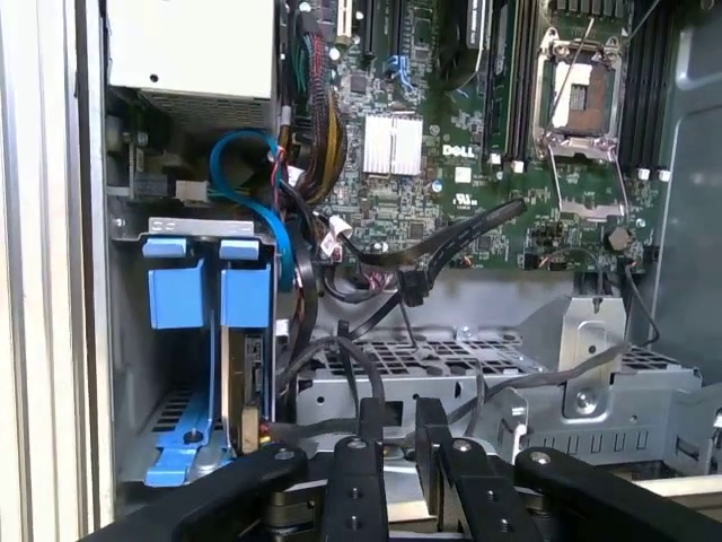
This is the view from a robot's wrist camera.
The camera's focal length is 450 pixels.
Prompt: Depth reading at the perforated metal cage at <451, 363>? In m, please.
Response: 0.316 metres

Prompt: Which of point <613, 185> and the grey drive cage at <126, 339> is at the greater distance from the camera?
Response: point <613, 185>

Prompt: How far do you reckon the grey drive cage at <126, 339> is from the disk at <245, 296>? In m, please.
Response: 0.065 metres

Prompt: Quick one: depth of the disk at <245, 296>? In m, please.
Response: 0.200 metres

